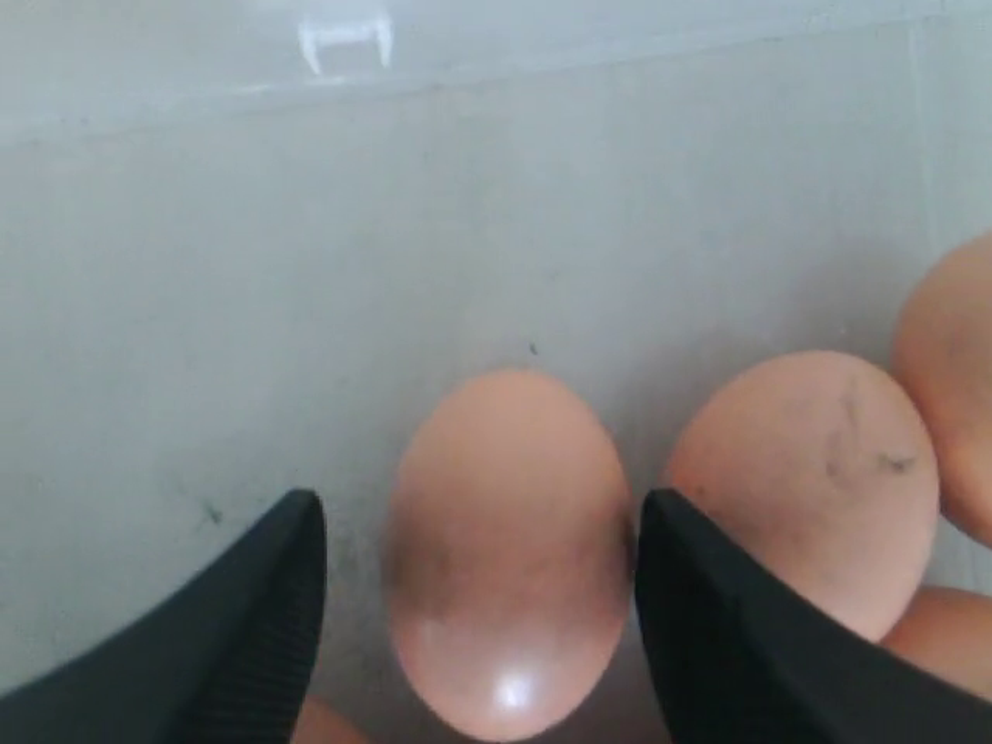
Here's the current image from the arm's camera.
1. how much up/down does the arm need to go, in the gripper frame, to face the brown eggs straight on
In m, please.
0.006 meters up
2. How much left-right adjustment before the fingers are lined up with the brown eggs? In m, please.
0.003 meters right
